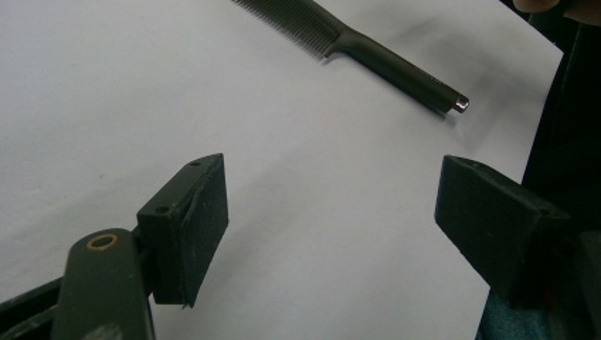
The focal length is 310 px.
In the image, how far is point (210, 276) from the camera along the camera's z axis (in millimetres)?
130

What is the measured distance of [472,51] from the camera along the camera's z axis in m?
0.35

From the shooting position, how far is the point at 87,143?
0.456 ft

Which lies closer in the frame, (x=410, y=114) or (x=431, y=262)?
(x=431, y=262)

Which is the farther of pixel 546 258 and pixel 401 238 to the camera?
pixel 401 238

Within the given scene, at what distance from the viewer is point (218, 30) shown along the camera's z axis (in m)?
0.21

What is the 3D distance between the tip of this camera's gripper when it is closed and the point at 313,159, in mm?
74

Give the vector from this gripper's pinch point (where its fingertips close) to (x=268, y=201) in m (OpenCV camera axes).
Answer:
(-0.026, 0.014, 0.047)

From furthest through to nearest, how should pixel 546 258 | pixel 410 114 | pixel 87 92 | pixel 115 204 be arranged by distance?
pixel 410 114 → pixel 87 92 → pixel 115 204 → pixel 546 258

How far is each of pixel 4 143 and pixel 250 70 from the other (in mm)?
129

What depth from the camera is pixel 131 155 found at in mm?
144

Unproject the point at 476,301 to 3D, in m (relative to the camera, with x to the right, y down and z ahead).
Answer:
(0.102, 0.076, 0.177)

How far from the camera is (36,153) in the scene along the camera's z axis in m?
0.13

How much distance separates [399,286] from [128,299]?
5.74 inches

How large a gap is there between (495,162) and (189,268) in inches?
10.44

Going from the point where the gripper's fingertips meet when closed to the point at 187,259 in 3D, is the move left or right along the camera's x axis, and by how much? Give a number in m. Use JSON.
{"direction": "left", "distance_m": 0.035}

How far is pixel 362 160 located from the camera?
19.8cm

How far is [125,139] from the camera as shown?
147 millimetres

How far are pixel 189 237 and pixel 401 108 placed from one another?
214 millimetres

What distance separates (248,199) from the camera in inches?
6.12

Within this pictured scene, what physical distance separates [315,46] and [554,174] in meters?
0.25

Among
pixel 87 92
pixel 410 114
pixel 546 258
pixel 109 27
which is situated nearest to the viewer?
pixel 546 258

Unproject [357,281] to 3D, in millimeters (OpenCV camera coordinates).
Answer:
(29, 56, 155)

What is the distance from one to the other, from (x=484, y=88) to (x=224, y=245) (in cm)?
30.5

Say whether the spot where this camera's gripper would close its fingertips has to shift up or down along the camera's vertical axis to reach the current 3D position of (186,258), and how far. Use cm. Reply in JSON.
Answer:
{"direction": "down", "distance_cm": 1.7}

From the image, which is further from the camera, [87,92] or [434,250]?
[434,250]

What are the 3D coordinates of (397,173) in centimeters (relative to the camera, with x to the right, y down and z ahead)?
(6.4, 0.2, 20.5)
